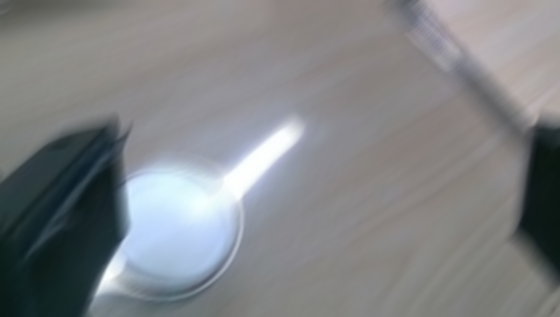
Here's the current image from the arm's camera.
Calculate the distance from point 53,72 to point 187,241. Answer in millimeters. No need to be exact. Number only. 71
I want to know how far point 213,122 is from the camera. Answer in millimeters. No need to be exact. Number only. 173
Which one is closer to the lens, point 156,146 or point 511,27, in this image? point 156,146
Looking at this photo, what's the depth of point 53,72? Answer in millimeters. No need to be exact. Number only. 162
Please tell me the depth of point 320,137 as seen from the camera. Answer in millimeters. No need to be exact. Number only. 185
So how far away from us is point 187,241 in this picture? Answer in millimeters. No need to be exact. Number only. 144
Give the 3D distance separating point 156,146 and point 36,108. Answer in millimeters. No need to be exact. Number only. 38
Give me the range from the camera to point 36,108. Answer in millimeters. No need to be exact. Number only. 155
